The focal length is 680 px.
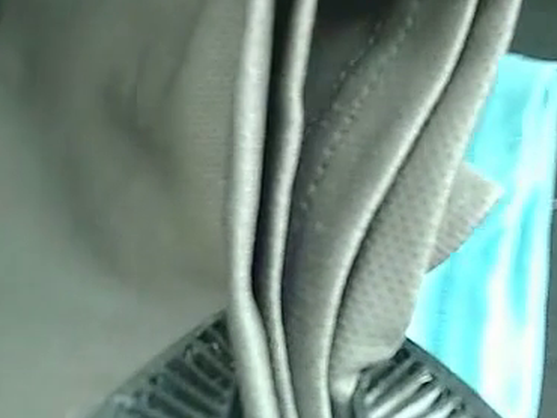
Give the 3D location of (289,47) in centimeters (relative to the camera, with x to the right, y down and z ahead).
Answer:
(0.1, -2.0, 8.3)

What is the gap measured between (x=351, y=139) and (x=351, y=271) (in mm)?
17

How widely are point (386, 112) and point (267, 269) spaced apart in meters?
0.025

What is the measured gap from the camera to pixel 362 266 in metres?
0.085

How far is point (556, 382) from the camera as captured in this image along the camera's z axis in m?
0.287

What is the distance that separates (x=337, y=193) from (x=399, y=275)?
1.3cm

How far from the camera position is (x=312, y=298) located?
0.280 ft

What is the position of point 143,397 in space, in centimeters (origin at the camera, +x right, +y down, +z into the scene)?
(-1.6, 2.2, 8.3)

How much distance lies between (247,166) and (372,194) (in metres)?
0.016

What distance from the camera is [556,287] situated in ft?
0.947

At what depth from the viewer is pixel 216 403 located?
0.083 m

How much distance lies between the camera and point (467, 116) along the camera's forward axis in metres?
0.083

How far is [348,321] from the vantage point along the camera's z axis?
86 mm

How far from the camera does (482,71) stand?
0.271 feet

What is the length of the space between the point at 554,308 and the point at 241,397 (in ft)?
0.784

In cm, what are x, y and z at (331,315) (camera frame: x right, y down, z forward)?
(0.7, 1.3, 8.5)

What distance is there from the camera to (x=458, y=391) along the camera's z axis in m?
0.082
